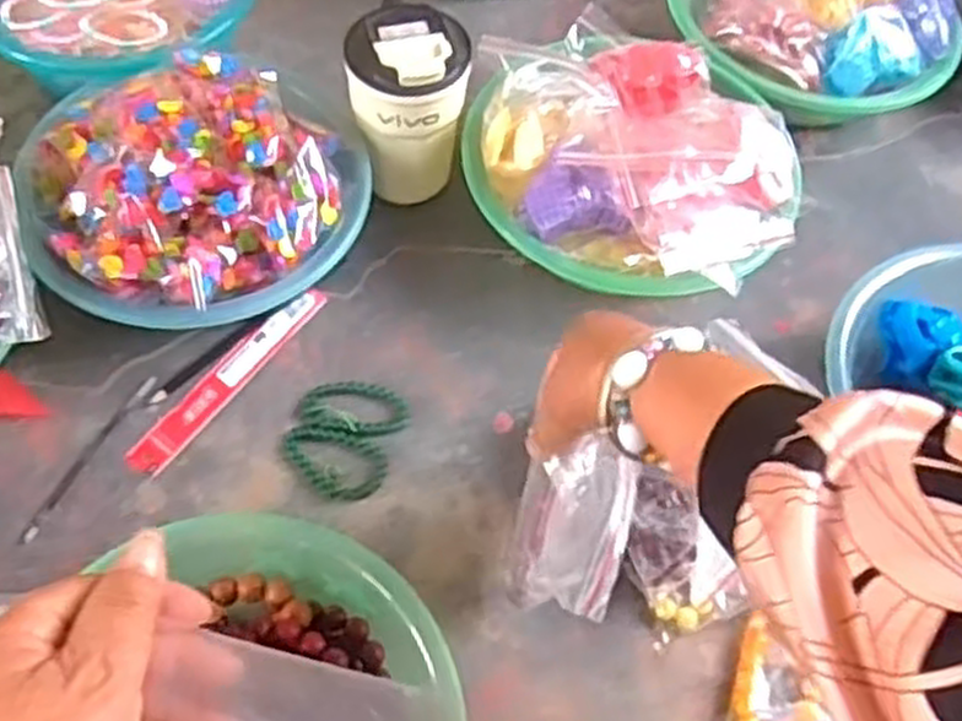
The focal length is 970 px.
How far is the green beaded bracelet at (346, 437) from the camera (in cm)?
64.5
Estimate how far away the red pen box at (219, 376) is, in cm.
66.4
